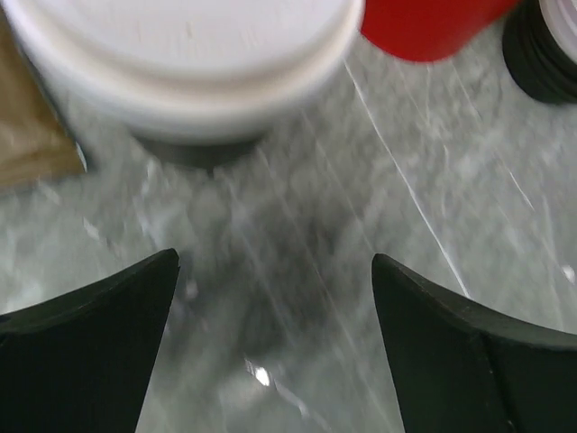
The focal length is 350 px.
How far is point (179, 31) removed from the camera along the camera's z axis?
76 millimetres

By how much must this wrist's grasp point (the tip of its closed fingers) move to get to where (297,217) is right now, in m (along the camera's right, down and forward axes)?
(0.012, -0.018, 0.047)

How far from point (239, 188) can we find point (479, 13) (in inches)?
6.34

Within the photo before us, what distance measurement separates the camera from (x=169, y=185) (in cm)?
18.3

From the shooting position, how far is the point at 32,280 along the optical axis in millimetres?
162

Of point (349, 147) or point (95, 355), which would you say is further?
point (349, 147)

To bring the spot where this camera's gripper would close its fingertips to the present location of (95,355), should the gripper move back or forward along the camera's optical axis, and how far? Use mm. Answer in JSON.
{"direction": "back", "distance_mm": 62}

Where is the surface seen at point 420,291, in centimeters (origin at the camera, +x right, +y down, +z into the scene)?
(3.8, 2.1, 9.9)

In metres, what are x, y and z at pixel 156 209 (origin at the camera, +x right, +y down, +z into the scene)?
(-0.067, -0.005, 0.180)

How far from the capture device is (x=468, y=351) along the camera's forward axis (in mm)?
70

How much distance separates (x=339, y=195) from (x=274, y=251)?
5.0cm

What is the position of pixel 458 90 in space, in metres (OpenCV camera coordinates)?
(0.115, -0.086, 0.236)

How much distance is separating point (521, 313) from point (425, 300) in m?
0.175

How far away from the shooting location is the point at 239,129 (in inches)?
3.38

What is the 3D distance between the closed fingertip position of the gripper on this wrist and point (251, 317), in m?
0.049

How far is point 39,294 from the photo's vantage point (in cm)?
16.2

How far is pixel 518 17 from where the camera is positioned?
0.771 ft

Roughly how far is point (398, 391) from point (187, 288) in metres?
0.109

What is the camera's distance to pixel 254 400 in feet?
0.581

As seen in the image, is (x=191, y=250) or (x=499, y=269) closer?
(x=191, y=250)

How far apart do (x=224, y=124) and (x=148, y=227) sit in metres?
0.112

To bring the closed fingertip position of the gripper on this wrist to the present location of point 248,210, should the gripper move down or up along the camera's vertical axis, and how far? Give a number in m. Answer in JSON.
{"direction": "up", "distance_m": 0.022}

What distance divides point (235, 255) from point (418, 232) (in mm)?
110

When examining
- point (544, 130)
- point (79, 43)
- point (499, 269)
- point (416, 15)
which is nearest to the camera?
point (79, 43)

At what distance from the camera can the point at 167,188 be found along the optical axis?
183 mm

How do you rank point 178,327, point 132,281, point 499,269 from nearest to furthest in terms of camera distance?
point 132,281 → point 178,327 → point 499,269

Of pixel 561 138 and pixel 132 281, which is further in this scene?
pixel 561 138
